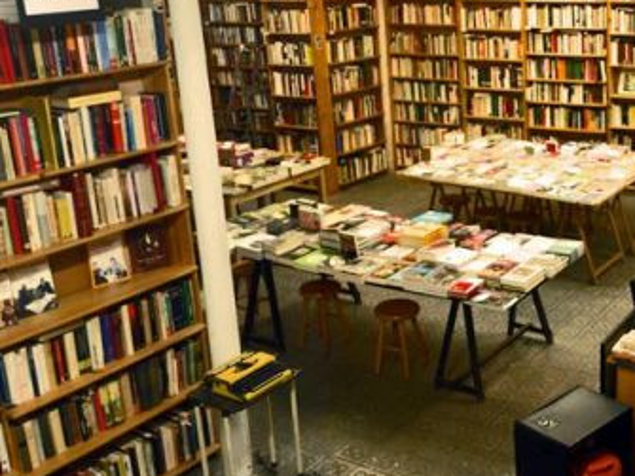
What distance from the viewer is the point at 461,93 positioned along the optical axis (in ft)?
34.4

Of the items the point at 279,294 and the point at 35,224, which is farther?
the point at 279,294

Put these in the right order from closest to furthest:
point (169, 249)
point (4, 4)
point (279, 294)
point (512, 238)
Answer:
point (4, 4) → point (169, 249) → point (512, 238) → point (279, 294)

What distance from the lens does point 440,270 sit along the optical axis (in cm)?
553

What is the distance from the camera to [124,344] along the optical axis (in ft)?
14.8

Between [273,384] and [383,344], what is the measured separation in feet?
6.74

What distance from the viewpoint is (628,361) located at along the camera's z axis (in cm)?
420

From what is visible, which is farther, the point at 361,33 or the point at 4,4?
the point at 361,33

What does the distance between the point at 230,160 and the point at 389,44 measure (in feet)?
11.5

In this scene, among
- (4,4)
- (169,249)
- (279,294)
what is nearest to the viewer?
(4,4)

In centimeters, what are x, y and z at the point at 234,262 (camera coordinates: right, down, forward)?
(-64, 19, 694)

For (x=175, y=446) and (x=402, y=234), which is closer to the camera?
(x=175, y=446)

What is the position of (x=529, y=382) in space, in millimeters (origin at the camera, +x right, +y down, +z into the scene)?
(1367, 926, 5707)

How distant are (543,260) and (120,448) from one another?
9.09 ft

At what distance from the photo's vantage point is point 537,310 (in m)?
6.31

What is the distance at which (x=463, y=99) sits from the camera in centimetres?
1049

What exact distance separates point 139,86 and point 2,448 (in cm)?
182

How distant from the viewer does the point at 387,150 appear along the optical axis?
1109cm

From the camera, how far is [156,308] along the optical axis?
4611 millimetres

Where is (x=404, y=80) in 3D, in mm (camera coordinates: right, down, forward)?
(1064, -1912, 10832)

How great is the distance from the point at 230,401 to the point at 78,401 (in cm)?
74

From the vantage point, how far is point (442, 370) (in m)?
5.68

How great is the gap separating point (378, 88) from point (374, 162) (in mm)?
896
